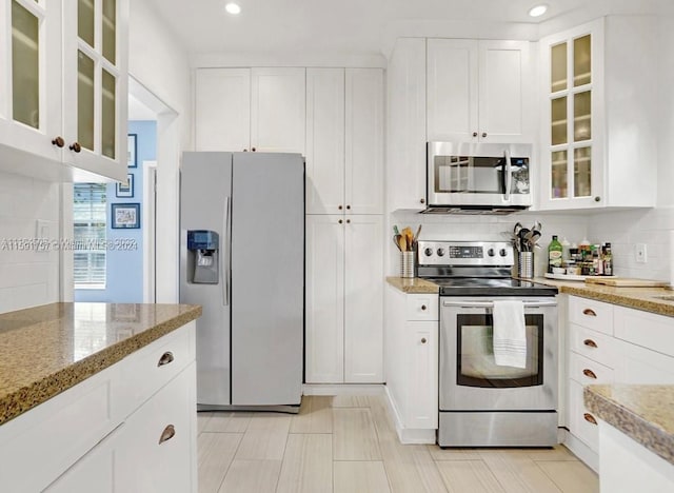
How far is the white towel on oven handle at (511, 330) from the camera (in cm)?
217.4
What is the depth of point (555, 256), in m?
2.840
